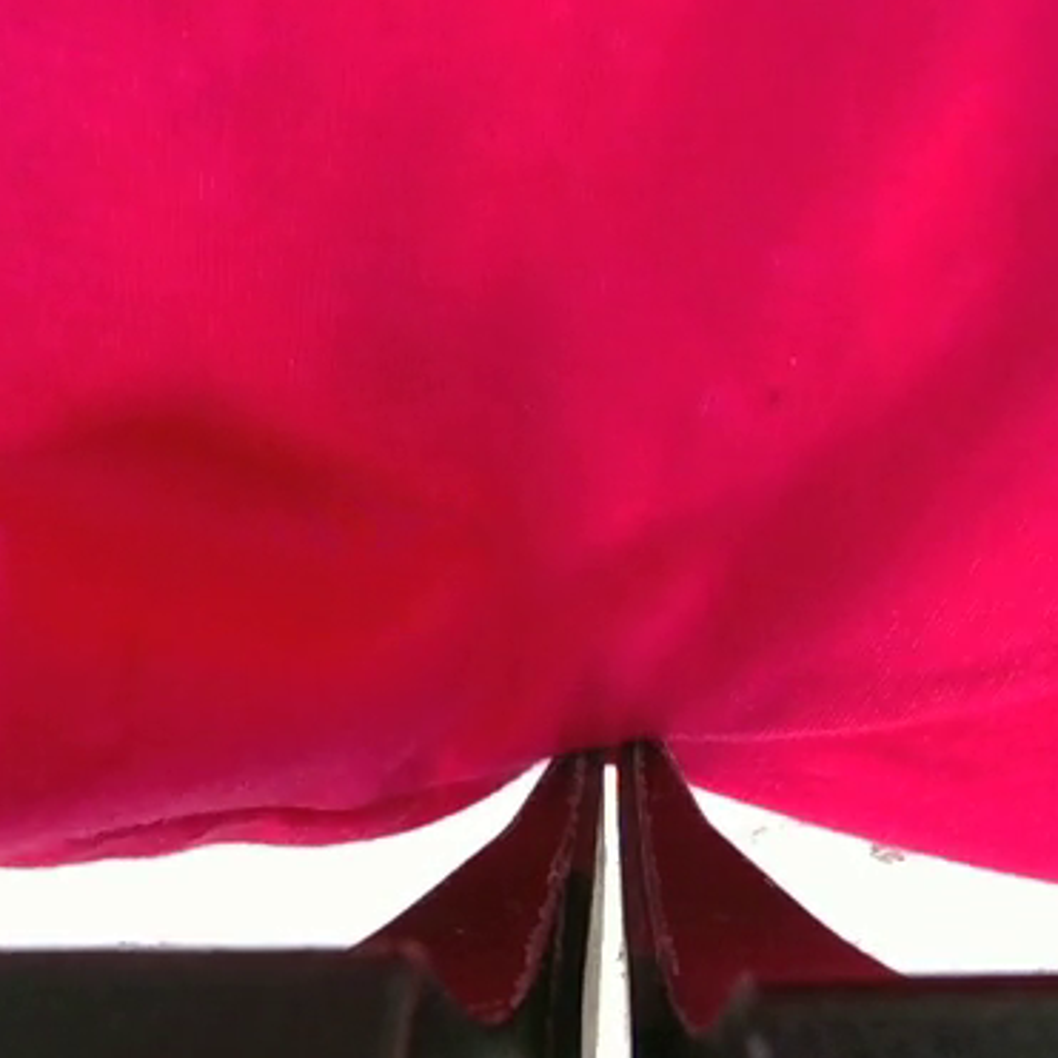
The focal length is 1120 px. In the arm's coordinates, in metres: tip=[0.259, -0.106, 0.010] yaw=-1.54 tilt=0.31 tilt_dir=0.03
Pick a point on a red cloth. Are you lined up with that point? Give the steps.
Red cloth: pixel (298, 380)
Going straight down, the gripper lands at: (608, 754)
Error right in the image ≈ -0.032 m
Error up in the image ≈ 0.053 m
Image right, in the arm's axes = (cos(yaw), sin(yaw)) = (cos(-1.54), sin(-1.54)) = (0.031, -1.000)
Image up, in the arm's axes = (-sin(yaw), cos(yaw)) = (1.000, 0.031)
Move = error right * image right + error up * image up = -0.032 * (0.031, -1.000) + 0.053 * (1.000, 0.031) = (0.052, 0.034) m
New position = tip + move = (0.259, -0.106) + (0.052, 0.034) = (0.311, -0.072) m
Length of the move = sqrt(0.052^2 + 0.034^2) = 0.062 m
Lined up (within 0.02 m)? 0.062 >= 0.02, so no
